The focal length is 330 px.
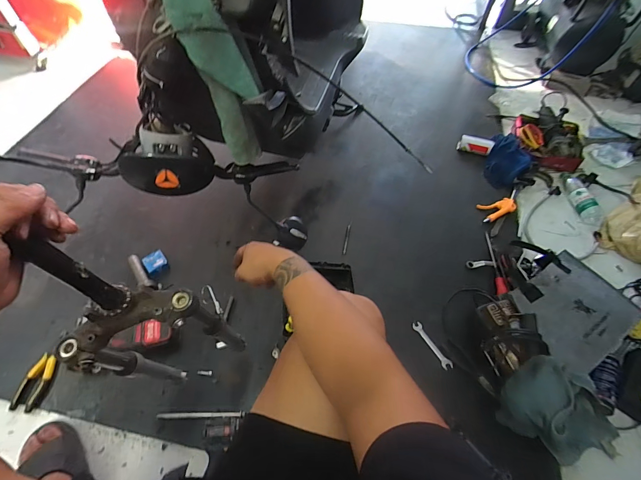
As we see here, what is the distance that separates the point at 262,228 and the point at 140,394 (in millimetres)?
591

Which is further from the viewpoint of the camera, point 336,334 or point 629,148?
point 629,148

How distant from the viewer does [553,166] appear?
124.3cm

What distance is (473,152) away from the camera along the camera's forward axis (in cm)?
133.4

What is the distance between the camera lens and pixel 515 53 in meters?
1.777

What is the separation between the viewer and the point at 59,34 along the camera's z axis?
1.773m

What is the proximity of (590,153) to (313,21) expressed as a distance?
45.00 inches

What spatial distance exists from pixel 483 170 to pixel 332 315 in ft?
3.754

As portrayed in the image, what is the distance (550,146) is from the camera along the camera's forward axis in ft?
4.187

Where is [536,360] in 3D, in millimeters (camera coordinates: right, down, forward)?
(502, 281, 774)

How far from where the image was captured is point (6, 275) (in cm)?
30.1

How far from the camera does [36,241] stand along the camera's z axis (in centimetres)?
32.9

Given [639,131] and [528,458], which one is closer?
[528,458]

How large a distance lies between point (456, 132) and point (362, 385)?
1348 mm

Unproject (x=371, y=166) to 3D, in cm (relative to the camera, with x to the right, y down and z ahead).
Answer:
(20.2, -29.5, 133.2)

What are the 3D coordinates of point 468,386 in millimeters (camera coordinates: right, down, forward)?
(402, 399, 903)

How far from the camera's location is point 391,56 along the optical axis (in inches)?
73.35

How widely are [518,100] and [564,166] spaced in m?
0.536

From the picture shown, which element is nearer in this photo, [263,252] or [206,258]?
[263,252]

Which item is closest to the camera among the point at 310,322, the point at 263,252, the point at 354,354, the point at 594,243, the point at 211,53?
the point at 354,354

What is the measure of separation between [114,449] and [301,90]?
1.082m

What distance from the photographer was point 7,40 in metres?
1.597

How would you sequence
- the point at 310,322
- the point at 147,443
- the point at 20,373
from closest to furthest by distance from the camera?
the point at 310,322 < the point at 147,443 < the point at 20,373
